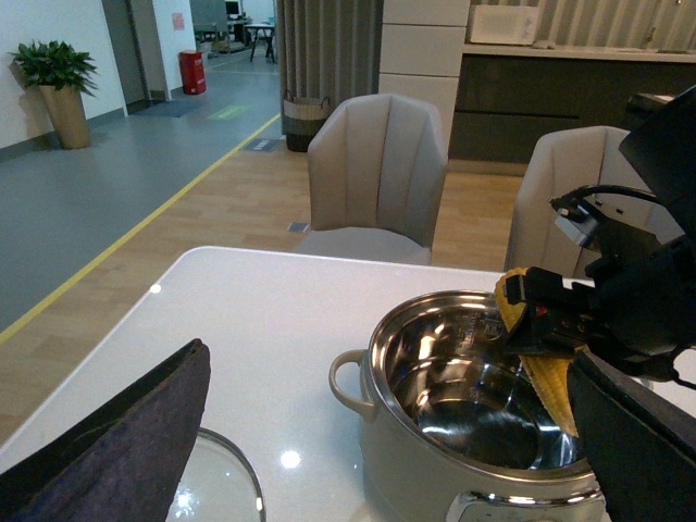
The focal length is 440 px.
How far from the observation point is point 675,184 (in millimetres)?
211

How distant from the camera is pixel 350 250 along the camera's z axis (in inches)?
60.36

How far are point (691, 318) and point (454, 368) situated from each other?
309 mm

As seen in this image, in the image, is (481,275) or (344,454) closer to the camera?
(344,454)

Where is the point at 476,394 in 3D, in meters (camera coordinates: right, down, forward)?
(0.149, 0.145, 0.498)

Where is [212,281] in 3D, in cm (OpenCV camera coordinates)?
(-24.5, 2.4, 79.0)

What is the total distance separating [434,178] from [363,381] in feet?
3.572

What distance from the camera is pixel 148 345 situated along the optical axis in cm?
63.8

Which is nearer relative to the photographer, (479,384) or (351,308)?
(479,384)

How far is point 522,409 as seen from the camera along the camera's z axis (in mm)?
460

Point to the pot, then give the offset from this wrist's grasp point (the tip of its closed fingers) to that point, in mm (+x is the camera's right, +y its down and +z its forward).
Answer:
[402, 479], offset (38, 157, 263)

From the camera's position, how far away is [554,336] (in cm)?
26.3

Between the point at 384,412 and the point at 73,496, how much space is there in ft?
1.077

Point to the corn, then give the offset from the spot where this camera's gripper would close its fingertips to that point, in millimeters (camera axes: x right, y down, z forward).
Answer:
[548,385], offset (128, 59, 192)

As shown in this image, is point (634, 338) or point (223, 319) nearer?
point (634, 338)

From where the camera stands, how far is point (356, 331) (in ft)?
2.204

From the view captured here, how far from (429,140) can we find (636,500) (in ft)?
4.552

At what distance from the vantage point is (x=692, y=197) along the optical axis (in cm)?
20.5

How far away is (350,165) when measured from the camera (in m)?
1.541
